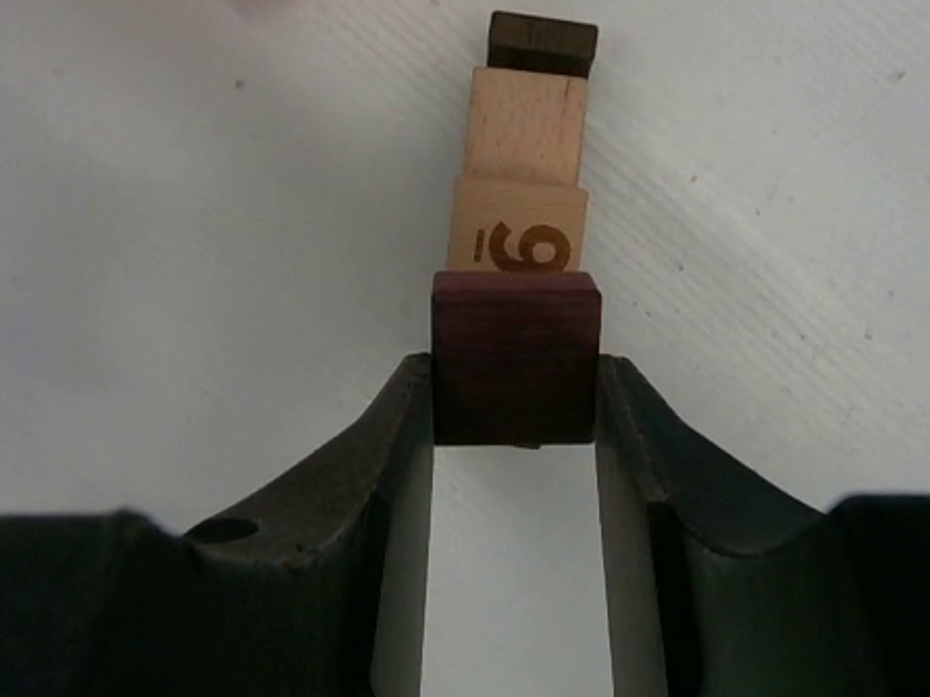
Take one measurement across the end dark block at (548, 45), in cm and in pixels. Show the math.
Real size: about 2.8 cm
Edge pixels: (490, 38), (595, 51)
Size in the image = sqrt((595 - 490)^2 + (51 - 38)^2) = 106 px
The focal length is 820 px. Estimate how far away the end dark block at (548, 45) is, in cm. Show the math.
Distance = focal length * real size / size in the image = 820 * 2.8 / 106 = 21.7 cm
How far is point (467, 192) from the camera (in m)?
0.18
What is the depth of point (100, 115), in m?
0.23
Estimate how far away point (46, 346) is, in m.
0.24
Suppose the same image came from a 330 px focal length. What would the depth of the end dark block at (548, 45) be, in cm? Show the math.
Distance = focal length * real size / size in the image = 330 * 2.8 / 106 = 8.7 cm
